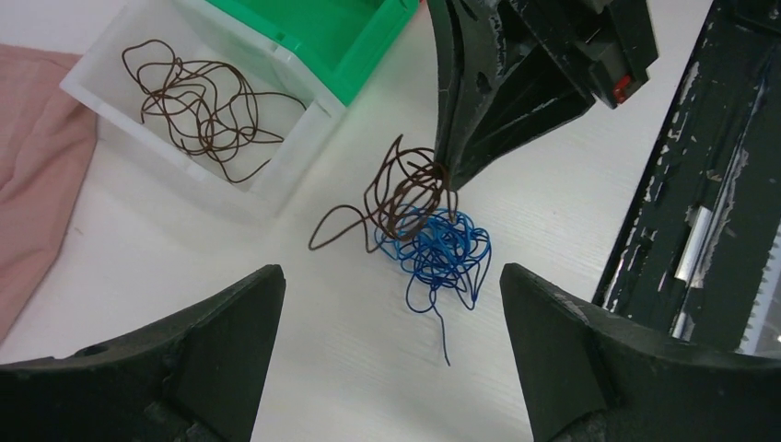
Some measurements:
In this image, the pink cloth at (47, 123) sits on the gripper's left.
Along the gripper's pointing direction, the white bin at (188, 23) lies ahead of the fingertips by twenty-eight centimetres.
In the left-right direction, the white bin at (188, 23) is displaced from the claw by eighteen centimetres to the left.
In this image, the depth of the pink cloth at (47, 123) is roughly thirty-four centimetres.
